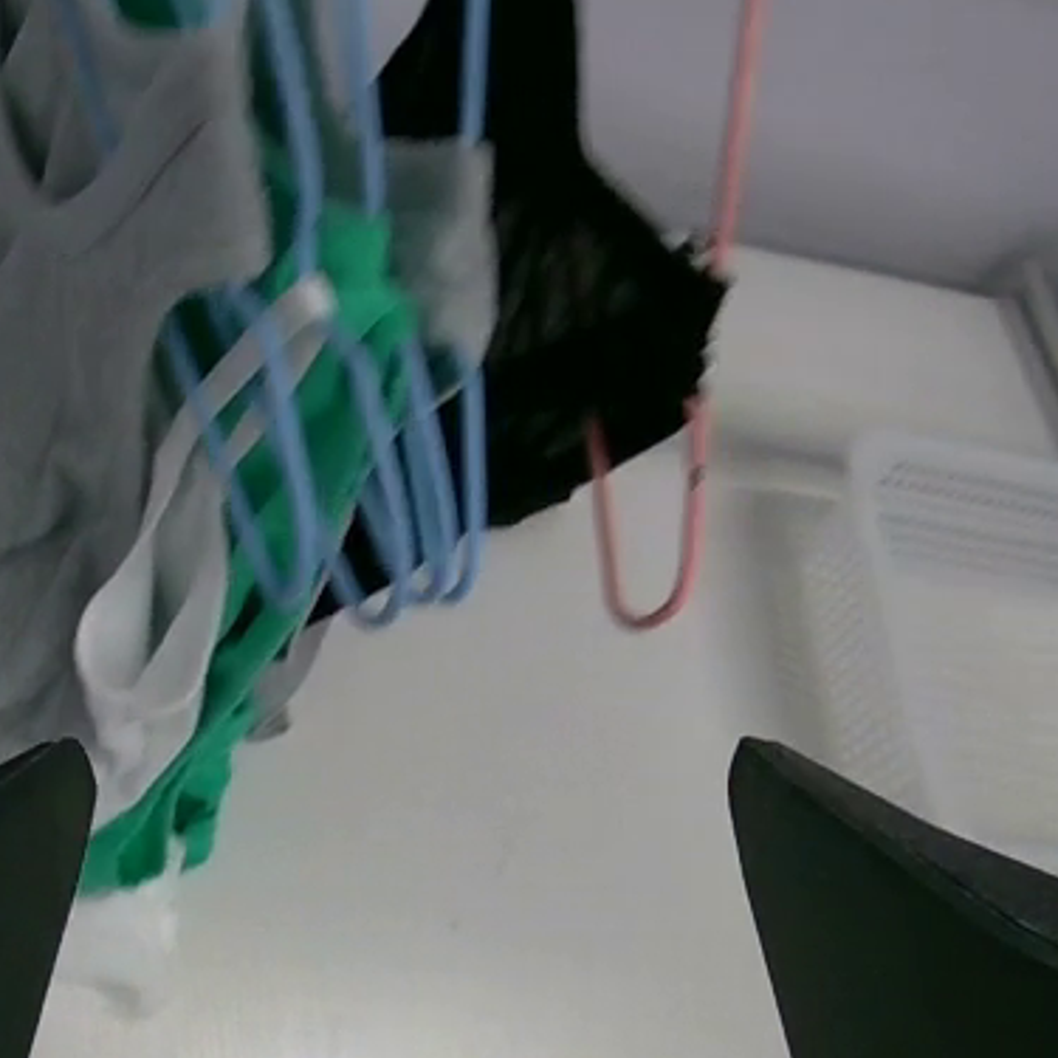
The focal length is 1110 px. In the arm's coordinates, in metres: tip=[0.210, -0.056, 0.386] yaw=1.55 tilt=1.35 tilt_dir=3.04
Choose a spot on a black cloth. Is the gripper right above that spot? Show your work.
Black cloth: at (602, 331)
Spot straight below the gripper: (129, 1034)
Gap right in the picture ~ 0.102 m
Gap up in the picture ~ 0.191 m
Picture right, in the arm's axes = (cos(yaw), sin(yaw)) = (cos(1.55), sin(1.55)) = (0.021, 1.000)
Picture up, in the arm's axes = (-sin(yaw), cos(yaw)) = (-1.000, 0.021)
Move = gap right * picture right + gap up * picture up = 0.102 * (0.021, 1.000) + 0.191 * (-1.000, 0.021) = (-0.189, 0.106) m
New position = tip + move = (0.210, -0.056) + (-0.189, 0.106) = (0.021, 0.050) m
Distance to move = sqrt((-0.189)**2 + 0.106**2) = 0.217 m
Lined up (within 0.02 m)? 0.217 >= 0.02, so no
